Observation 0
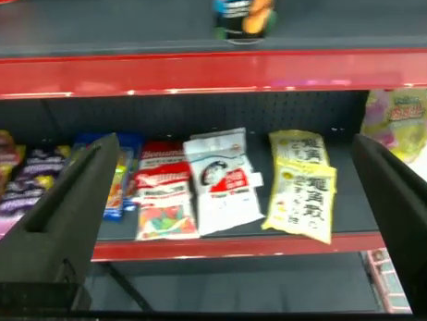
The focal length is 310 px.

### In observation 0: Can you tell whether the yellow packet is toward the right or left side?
Right

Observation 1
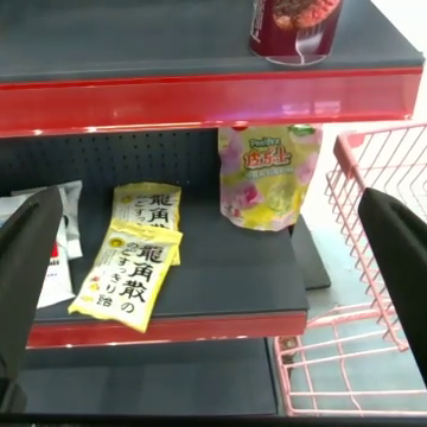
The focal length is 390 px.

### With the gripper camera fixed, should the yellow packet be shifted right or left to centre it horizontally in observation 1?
Right

